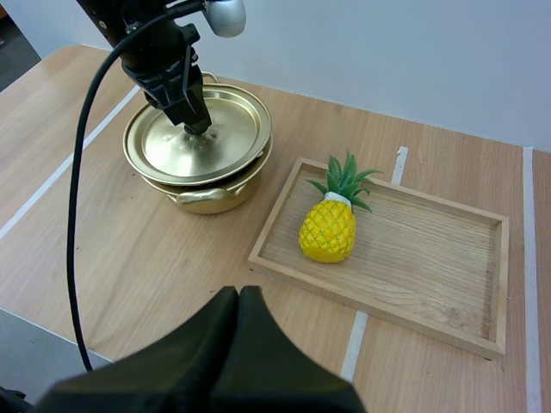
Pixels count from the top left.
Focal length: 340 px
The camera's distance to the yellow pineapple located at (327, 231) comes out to 0.332 m.
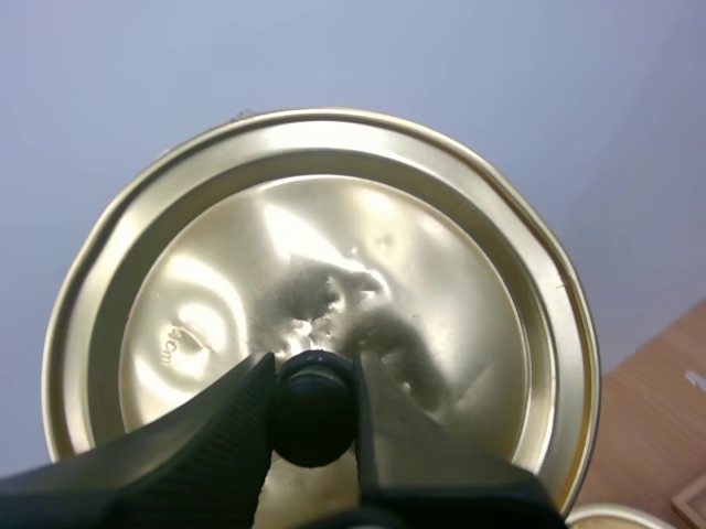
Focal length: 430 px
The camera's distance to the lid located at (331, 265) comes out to 0.141 m.
